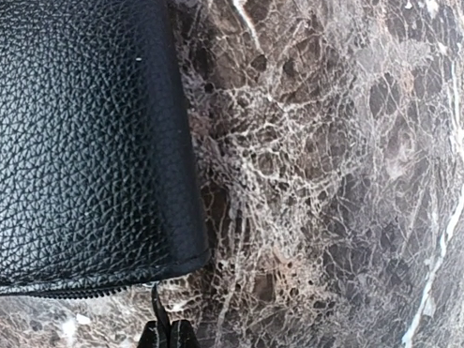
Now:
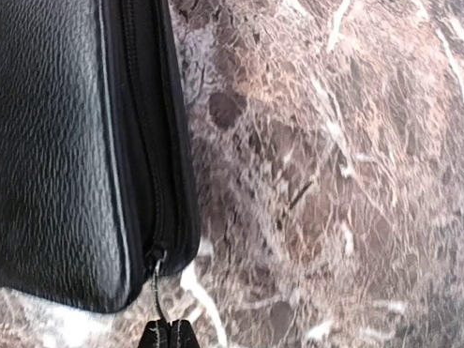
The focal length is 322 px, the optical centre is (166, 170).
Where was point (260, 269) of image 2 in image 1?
[446, 333]
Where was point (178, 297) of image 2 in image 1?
out of view
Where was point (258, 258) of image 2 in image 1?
[450, 324]
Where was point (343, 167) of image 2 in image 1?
out of view
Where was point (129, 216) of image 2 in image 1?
moved
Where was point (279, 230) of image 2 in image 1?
out of view
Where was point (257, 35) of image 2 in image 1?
out of view
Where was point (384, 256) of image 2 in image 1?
out of view
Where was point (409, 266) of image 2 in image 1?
out of view
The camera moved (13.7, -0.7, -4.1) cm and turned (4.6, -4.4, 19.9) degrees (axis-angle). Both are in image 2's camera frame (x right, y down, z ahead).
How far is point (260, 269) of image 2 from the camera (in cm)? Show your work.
Match in image 1: (446, 333)
Lens distortion: too large to triangulate
Depth: about 13.3 cm
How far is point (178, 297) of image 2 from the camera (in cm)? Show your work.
Match in image 1: out of view, so can't triangulate
Depth: about 13.7 cm
